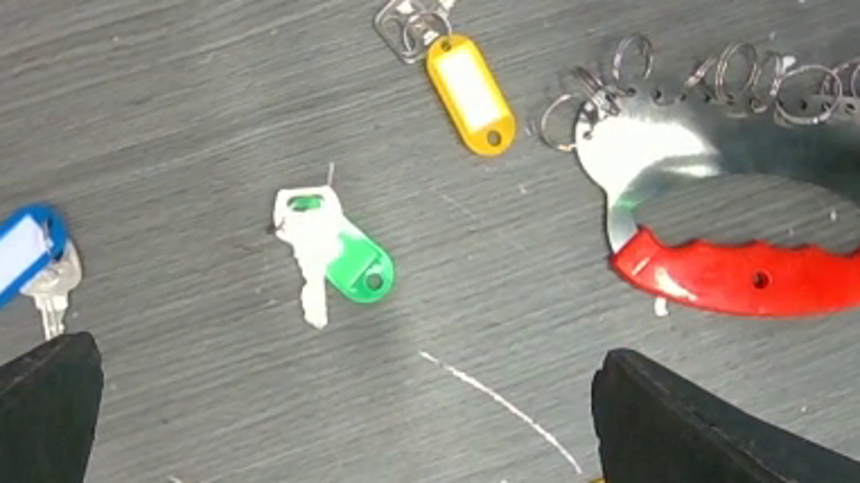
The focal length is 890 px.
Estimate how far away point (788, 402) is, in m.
0.349
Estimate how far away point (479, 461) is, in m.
0.339
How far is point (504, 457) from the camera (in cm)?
34.0
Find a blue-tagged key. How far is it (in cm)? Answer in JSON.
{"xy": [28, 240], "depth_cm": 31.9}
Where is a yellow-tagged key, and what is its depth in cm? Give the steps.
Location: (459, 71)
Edge pixels: (443, 37), (500, 152)
Size in the image = sqrt((500 - 443)^2 + (152 - 37)^2) = 128 px
True size: about 4.9 cm
Distance = focal length * true size / size in the image = 890 * 4.9 / 128 = 34.1 cm
